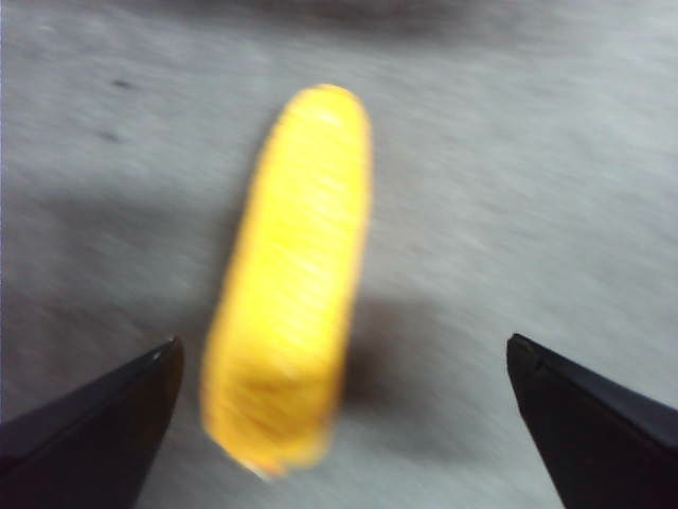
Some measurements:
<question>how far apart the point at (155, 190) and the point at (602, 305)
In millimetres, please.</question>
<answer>around 183 millimeters</answer>
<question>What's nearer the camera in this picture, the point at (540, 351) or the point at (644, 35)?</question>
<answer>the point at (540, 351)</answer>
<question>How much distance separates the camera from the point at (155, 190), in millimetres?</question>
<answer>around 202 millimeters</answer>
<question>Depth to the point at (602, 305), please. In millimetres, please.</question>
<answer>around 182 millimeters</answer>
